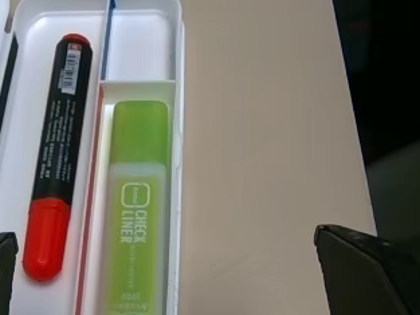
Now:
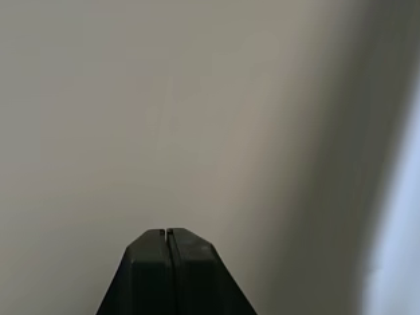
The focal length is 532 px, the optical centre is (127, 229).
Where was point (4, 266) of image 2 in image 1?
out of view
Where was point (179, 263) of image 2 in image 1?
on the gripper
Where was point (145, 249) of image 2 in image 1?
on the gripper
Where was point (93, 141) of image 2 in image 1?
out of view
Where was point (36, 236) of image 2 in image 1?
out of view
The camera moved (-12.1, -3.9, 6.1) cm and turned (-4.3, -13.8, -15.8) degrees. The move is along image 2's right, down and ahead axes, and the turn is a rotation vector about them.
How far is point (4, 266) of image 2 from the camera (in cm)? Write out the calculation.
Same point in image 1: out of view, so can't triangulate
Depth ≈ 20.3 cm
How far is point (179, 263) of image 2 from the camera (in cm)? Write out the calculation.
Same point in image 1: it moves with the camera, so can't triangulate
Depth ≈ 9.3 cm
